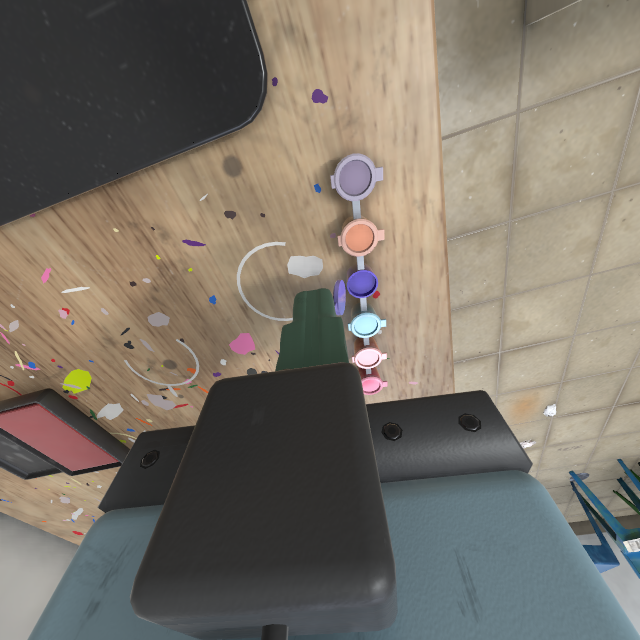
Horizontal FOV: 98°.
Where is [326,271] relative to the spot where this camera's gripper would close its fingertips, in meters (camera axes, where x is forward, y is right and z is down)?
(0.027, 0.006, -0.027)

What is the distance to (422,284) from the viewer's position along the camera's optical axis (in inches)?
7.53

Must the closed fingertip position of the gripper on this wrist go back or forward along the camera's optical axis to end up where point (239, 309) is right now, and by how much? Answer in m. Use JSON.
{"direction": "forward", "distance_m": 0.043}

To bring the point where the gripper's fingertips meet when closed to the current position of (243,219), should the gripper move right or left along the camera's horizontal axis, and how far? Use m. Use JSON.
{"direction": "left", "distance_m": 0.044}

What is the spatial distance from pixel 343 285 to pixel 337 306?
18 millimetres

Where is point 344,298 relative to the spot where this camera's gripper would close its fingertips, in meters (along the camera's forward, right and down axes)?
(0.013, 0.017, -0.008)

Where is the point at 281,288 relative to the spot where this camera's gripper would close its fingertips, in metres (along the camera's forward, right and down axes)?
(0.033, -0.025, -0.016)

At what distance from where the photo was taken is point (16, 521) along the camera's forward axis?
16.19 inches

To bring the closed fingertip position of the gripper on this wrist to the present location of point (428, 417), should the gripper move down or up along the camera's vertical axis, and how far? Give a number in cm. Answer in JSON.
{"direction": "down", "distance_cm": 2.9}

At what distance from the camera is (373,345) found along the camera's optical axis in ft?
0.669

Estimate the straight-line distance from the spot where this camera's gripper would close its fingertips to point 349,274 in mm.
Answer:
35

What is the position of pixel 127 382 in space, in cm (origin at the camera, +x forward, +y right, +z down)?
(24.3, -16.9, 5.5)

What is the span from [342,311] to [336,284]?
0.059 feet

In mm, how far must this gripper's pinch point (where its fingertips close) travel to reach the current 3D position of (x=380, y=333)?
77

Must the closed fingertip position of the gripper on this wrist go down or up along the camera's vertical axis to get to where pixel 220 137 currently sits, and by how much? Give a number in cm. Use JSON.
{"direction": "up", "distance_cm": 7.9}

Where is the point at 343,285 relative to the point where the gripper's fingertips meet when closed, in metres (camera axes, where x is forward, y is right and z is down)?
(0.009, 0.016, -0.016)

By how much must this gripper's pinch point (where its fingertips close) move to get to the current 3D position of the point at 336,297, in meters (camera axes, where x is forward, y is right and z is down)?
(-0.004, 0.011, -0.007)

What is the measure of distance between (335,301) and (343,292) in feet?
0.050

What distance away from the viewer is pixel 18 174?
0.439 feet

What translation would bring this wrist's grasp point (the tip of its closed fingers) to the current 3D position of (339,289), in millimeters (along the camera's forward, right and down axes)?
(-1, 13, -12)
